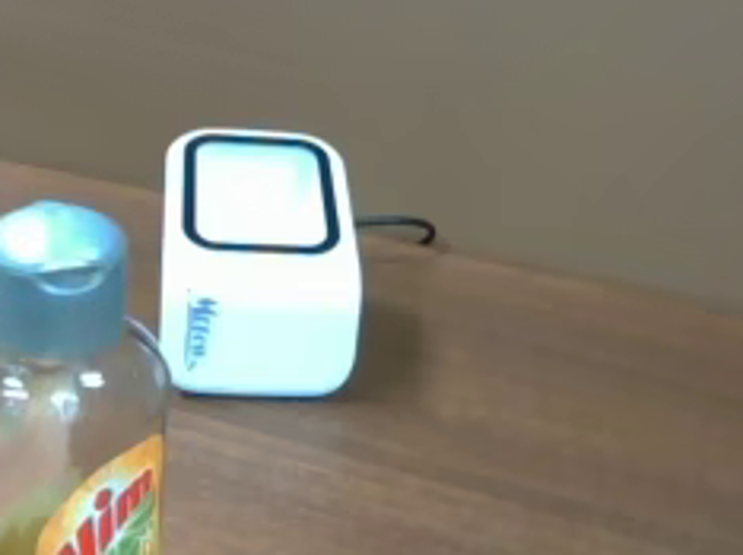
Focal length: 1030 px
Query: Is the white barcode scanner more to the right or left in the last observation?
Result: left
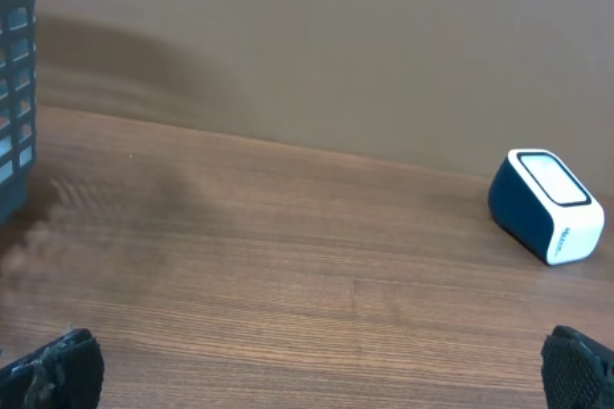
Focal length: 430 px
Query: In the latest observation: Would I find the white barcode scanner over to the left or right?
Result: right
